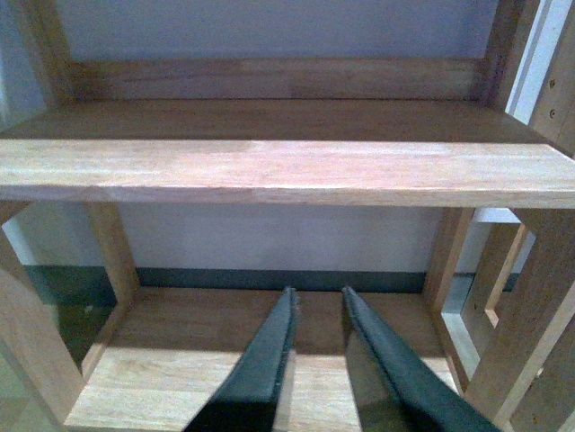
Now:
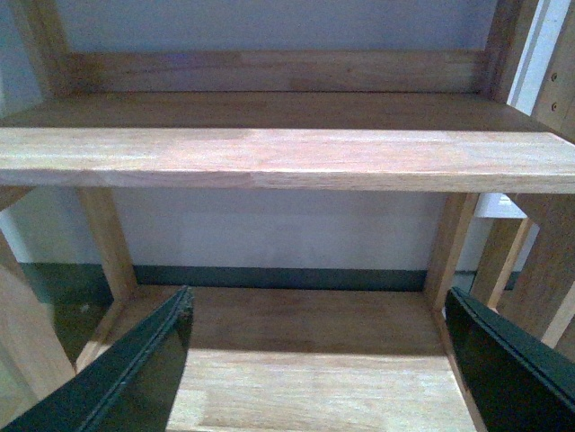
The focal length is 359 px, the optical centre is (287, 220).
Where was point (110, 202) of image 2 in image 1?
[113, 206]
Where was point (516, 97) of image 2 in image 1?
[514, 105]
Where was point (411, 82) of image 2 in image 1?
[410, 89]
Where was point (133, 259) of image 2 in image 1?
[136, 261]
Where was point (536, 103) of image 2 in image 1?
[534, 111]
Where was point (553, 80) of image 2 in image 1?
[552, 87]
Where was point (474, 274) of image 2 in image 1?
[473, 275]
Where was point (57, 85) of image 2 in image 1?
[60, 93]
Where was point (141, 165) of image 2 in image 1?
[145, 180]
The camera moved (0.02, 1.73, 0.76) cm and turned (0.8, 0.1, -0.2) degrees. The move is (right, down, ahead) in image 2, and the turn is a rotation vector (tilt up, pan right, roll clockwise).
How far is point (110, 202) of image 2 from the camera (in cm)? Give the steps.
In image 1: (113, 206)
Lens distortion: small
Corrected for the turn = (113, 206) rotated by (-0.8, -0.1, 0.2) degrees = (112, 210)
Parallax in y = 210 - 202 = 8 px, too small to triangulate
Depth: about 67.5 cm
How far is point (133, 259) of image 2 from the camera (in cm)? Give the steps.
In image 1: (136, 261)
Lens distortion: small
Corrected for the turn = (136, 261) rotated by (-0.8, -0.1, 0.2) degrees = (135, 266)
Parallax in y = 266 - 259 = 7 px, too small to triangulate
Depth: about 76.6 cm
